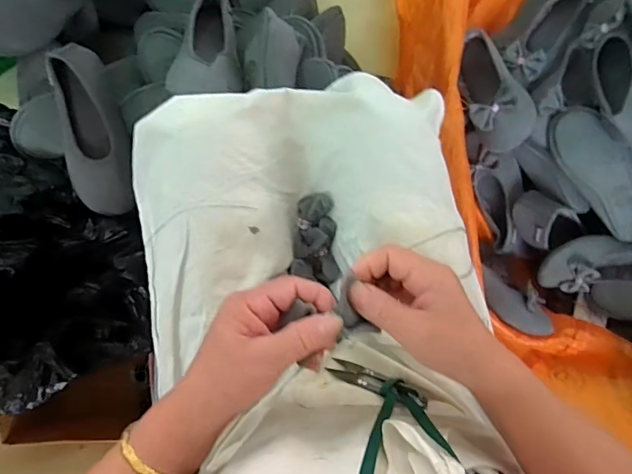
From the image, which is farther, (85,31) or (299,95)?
(85,31)

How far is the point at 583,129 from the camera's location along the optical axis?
0.716 metres

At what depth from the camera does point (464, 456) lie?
33.5cm

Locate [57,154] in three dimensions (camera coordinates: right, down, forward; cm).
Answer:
(-38.4, -12.0, 74.9)

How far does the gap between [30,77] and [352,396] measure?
733 mm

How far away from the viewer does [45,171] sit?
0.732 m

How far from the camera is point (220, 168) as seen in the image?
45.9 centimetres

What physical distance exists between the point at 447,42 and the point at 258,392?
0.669 metres

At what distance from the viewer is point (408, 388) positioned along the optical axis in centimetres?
41.4

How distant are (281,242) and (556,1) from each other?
26.82 inches

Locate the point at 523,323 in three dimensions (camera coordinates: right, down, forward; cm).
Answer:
(34.8, 14.4, 72.3)

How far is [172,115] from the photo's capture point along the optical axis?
1.541ft

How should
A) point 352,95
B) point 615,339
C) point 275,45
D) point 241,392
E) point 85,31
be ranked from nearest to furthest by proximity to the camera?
1. point 241,392
2. point 352,95
3. point 275,45
4. point 615,339
5. point 85,31

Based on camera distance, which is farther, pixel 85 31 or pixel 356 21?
pixel 356 21

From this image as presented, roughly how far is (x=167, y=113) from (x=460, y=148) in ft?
1.503

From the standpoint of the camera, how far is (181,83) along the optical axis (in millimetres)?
634

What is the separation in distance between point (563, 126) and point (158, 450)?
0.735 meters

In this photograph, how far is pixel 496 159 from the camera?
76.9 cm

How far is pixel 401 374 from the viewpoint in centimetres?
42.0

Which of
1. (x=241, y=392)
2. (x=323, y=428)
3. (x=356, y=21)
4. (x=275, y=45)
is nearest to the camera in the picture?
(x=241, y=392)

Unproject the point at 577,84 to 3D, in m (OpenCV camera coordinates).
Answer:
(0.464, -0.267, 0.790)

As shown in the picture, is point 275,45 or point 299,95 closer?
point 299,95

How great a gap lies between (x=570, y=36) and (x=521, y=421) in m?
0.713
